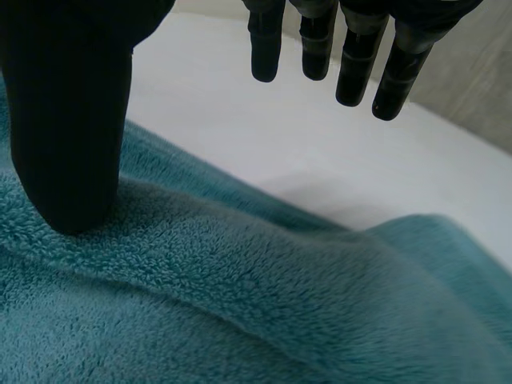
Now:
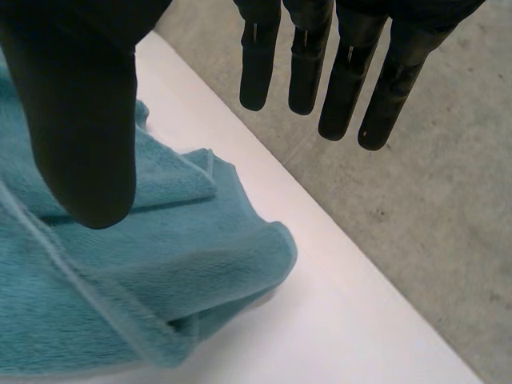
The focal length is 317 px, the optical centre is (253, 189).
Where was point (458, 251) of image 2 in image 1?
out of view
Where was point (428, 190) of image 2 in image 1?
out of view
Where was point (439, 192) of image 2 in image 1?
out of view
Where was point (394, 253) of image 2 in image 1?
out of view
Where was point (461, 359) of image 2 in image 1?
out of view
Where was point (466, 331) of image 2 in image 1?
out of view
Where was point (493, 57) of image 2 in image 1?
out of view
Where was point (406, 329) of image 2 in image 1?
out of view
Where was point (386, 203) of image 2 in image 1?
out of view
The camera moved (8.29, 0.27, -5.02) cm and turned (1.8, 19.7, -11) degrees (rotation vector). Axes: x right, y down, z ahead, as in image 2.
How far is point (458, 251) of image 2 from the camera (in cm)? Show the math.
Same point in image 1: out of view, so can't triangulate
Estimated depth ≈ 50.0 cm
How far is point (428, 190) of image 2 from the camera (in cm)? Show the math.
Same point in image 1: out of view, so can't triangulate
Estimated depth ≈ 51.9 cm
